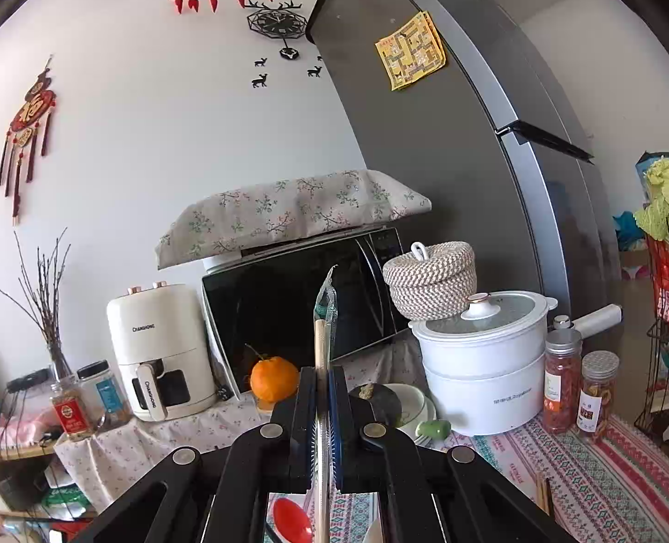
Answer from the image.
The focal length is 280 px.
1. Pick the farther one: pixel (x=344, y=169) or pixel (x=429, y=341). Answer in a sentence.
Pixel (x=344, y=169) sits farther back.
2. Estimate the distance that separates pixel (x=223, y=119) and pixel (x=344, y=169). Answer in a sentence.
That's roughly 481 mm.
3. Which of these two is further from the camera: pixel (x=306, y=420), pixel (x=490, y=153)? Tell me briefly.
Pixel (x=490, y=153), I'd say.
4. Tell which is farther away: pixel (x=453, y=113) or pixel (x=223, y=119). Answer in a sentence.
The more distant is pixel (x=223, y=119).
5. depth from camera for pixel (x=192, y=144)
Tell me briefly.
818 mm or so.
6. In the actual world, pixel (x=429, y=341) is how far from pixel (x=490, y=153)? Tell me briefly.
462 mm or so.
